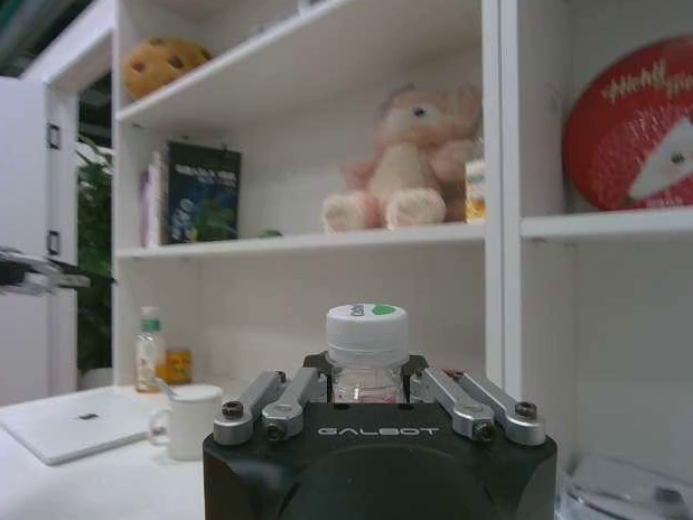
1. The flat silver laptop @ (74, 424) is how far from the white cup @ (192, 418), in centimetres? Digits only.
31.2
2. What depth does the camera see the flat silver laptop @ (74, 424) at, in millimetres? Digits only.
811
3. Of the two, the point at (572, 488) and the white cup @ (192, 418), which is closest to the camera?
point at (572, 488)
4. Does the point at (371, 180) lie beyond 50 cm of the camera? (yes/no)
yes
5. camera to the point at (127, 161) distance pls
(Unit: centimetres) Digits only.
112.9
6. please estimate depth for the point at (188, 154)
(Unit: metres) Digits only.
1.075
